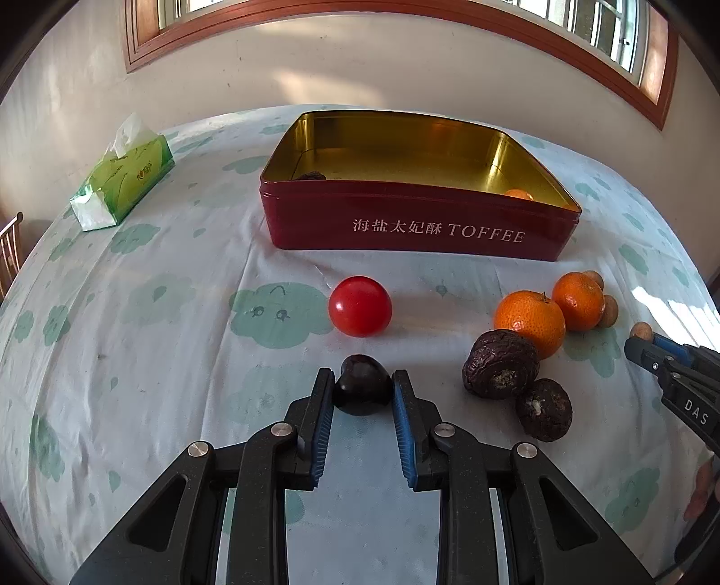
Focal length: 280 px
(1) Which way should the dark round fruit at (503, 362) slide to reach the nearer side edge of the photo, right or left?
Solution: Right.
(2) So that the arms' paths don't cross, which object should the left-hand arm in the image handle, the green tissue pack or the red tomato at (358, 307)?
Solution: The green tissue pack.
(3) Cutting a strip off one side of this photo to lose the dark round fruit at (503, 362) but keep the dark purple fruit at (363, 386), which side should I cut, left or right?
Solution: Right.
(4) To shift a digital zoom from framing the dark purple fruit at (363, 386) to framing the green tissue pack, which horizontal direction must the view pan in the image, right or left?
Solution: Left.
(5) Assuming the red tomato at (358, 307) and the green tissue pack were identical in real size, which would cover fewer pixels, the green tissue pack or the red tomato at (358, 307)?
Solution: The green tissue pack.
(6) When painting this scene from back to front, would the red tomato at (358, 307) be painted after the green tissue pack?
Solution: Yes.
